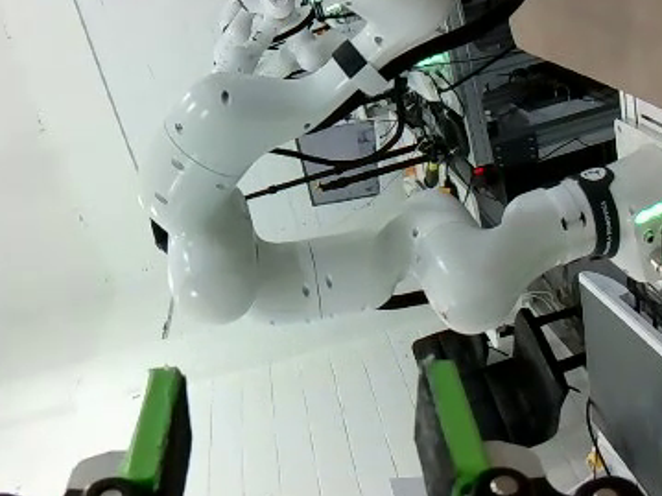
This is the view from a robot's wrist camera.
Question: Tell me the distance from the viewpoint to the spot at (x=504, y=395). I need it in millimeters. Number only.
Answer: 2835

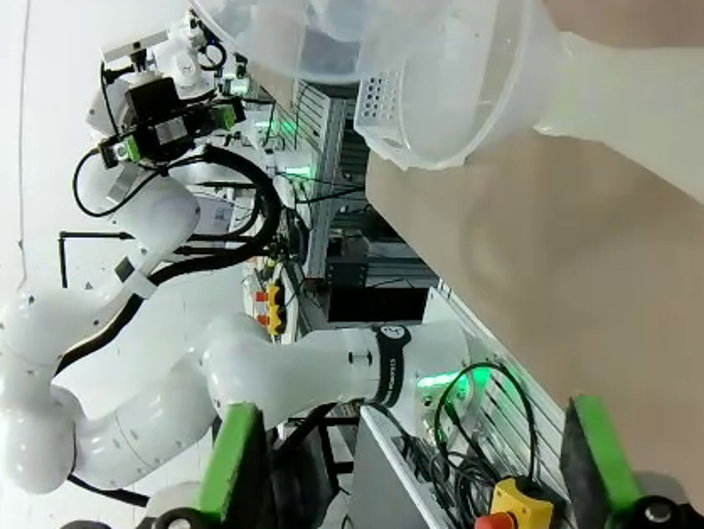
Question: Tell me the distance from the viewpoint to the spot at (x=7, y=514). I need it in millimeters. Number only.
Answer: 2596

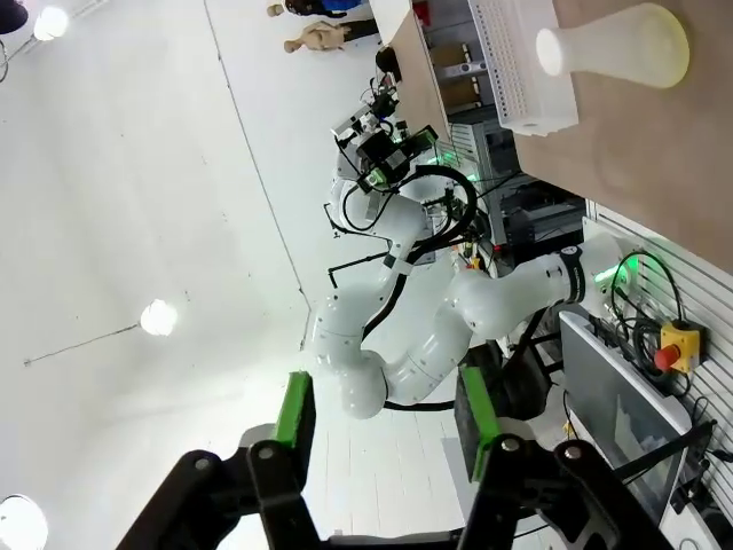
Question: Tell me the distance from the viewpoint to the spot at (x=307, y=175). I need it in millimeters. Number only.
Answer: 4636

